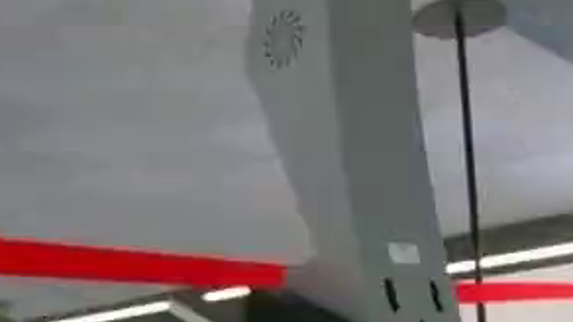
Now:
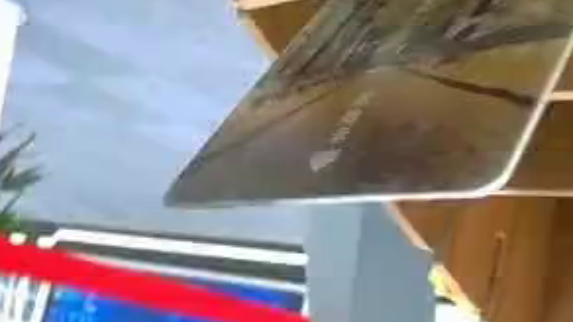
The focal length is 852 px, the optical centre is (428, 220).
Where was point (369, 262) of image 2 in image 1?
[360, 175]
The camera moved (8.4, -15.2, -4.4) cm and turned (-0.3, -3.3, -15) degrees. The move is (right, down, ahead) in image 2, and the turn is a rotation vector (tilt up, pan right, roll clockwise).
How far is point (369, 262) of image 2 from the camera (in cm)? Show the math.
Match in image 1: (360, 175)
Lens distortion: small
With the camera's turn undone = (360, 175) rotated by (0.3, 3.3, 15) degrees = (423, 161)
Shift in y = 161 - 262 = -101 px
Pixels from centre = 161 - 220 = -59 px
Depth = (focal length * move down - pixels from centre * move ahead) / shift = (852 * (-15.2) - (-59) * (-4.4)) / (-101) = (-12950.4 - 259.6) / (-101) = -13210 / (-101) = 130.8 cm
